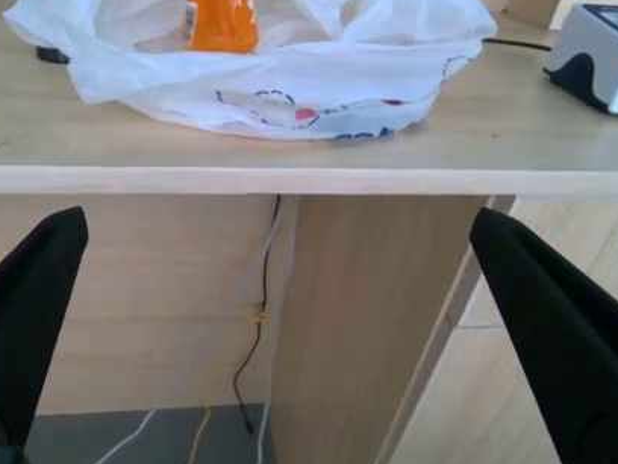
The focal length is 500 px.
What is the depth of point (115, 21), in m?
0.364
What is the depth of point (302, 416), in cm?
87.8
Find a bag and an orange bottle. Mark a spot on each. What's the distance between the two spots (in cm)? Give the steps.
Bag: at (373, 26), depth ≈ 40.1 cm
Orange bottle: at (221, 15), depth ≈ 40.1 cm
Difference in the image plane ≈ 12.4 cm
Depth difference = 40.1 - 40.1 = 0.0 cm
Straight-line distance = sqrt(difference in the image plane^2 + depth difference^2) = sqrt(12.4^2 + 0.0^2) = 12.4 cm
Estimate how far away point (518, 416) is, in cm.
52.4
